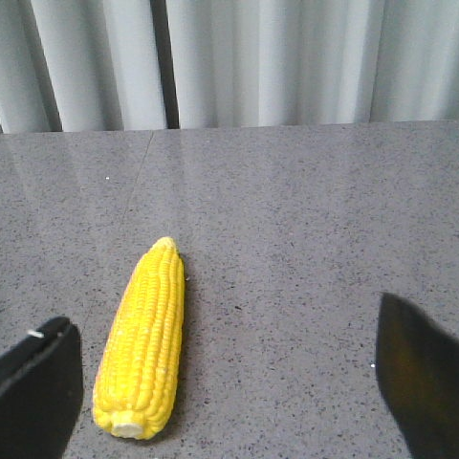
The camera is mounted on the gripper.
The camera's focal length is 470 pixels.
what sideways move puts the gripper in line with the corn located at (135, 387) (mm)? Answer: left: 55 mm
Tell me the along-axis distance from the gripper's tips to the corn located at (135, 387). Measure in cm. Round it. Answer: 13 cm
